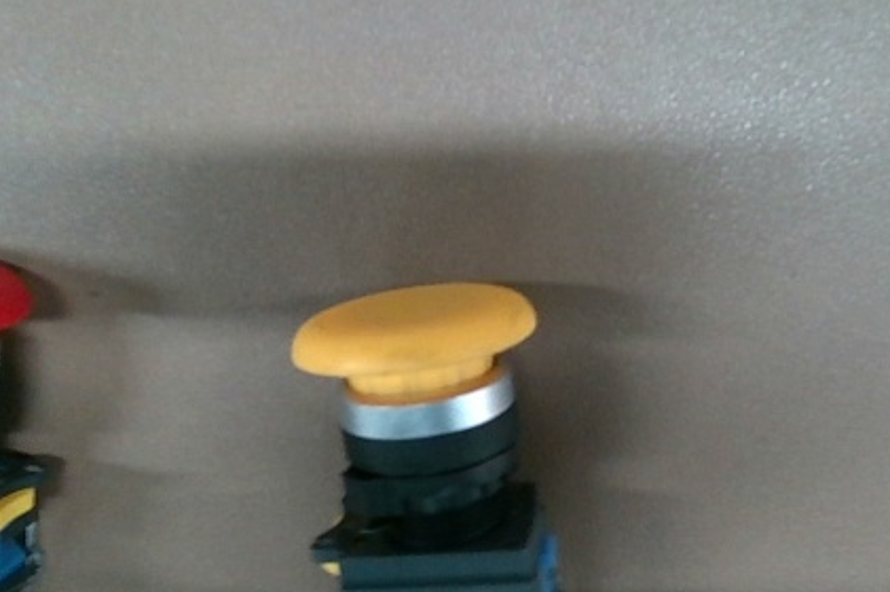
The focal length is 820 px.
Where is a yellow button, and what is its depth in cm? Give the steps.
Pixel: (419, 343)
Endpoints: (292, 361), (533, 326)
Size in pixels = √((533 - 292)² + (361 - 326)²) = 244 px
Actual size ≈ 4.0 cm
Depth = focal length · actual size / size in pixels = 820 · 4.0 / 244 = 13.4 cm
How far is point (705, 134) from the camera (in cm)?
13.9
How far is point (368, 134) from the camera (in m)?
0.143
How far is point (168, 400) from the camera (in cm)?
15.9
